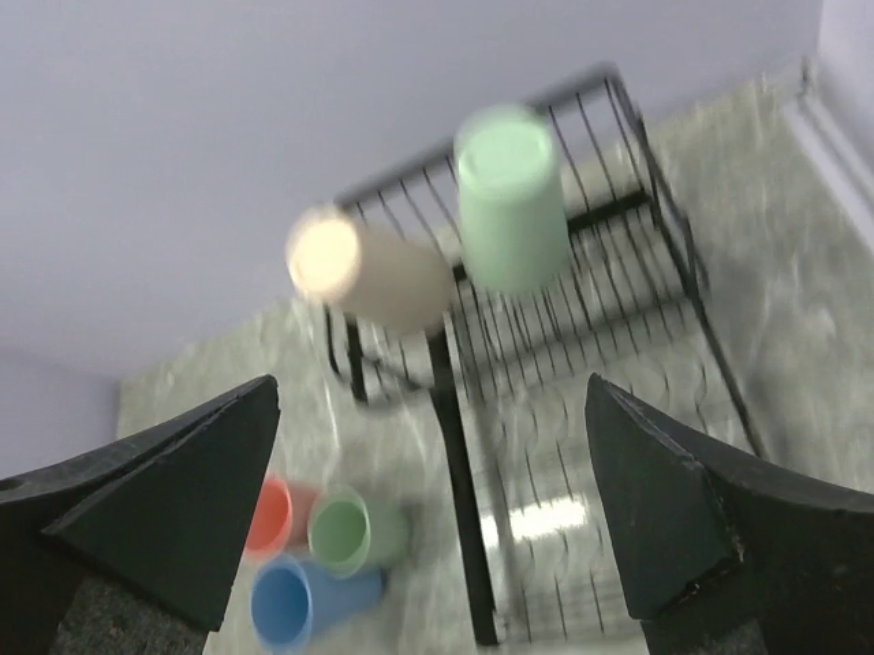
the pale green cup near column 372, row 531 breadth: 8 cm
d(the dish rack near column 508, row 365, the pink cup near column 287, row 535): 31 cm
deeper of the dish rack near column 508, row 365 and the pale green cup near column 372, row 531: the dish rack
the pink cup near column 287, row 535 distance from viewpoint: 56 cm
